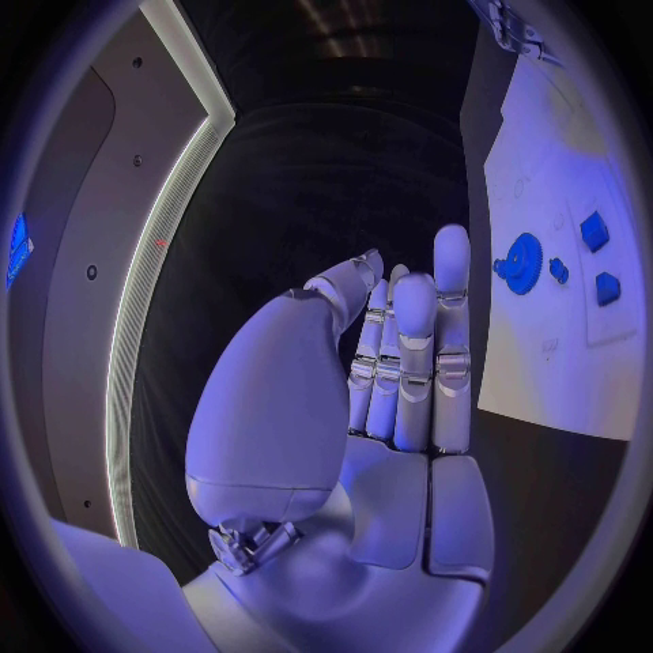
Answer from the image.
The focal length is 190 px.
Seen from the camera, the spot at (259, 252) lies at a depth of 81.5 centimetres.
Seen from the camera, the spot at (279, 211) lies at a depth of 83.9 centimetres.
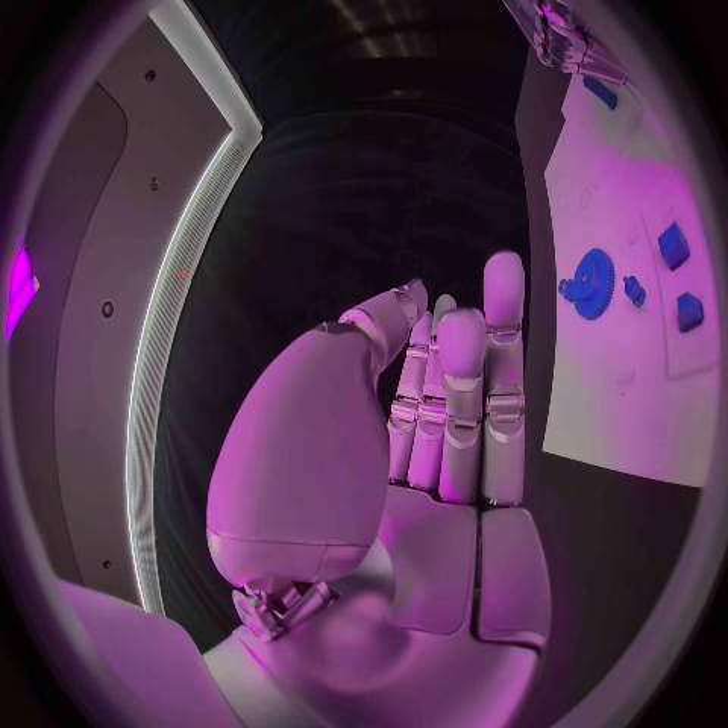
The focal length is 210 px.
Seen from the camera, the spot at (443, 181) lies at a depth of 71.5 centimetres.
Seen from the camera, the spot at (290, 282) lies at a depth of 81.7 centimetres.
